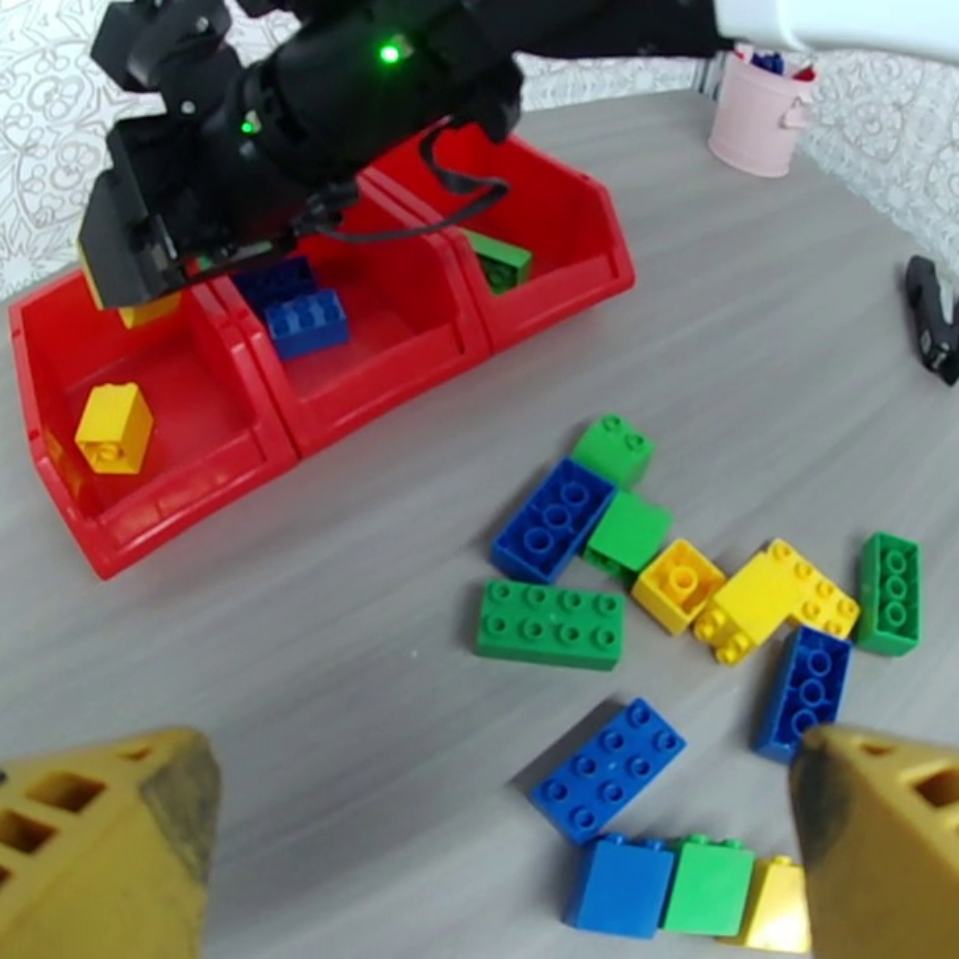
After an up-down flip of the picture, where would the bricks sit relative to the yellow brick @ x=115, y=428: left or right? right
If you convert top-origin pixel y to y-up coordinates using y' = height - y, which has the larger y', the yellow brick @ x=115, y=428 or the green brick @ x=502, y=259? the green brick
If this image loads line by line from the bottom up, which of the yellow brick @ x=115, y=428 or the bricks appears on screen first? the bricks
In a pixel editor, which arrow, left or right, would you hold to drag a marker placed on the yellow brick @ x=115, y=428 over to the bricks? right
